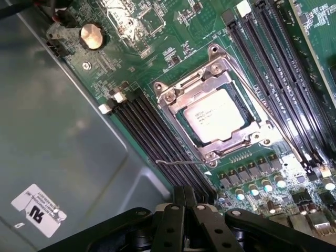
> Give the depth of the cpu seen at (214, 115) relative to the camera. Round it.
I'd say 18 centimeters.
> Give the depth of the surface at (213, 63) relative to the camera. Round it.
I'd say 16 centimeters.
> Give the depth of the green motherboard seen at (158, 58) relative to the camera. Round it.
I'd say 18 centimeters.
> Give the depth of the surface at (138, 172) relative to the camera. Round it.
I'd say 22 centimeters.
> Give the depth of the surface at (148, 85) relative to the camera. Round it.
I'd say 19 centimeters.
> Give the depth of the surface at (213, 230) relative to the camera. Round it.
I'd say 8 centimeters.
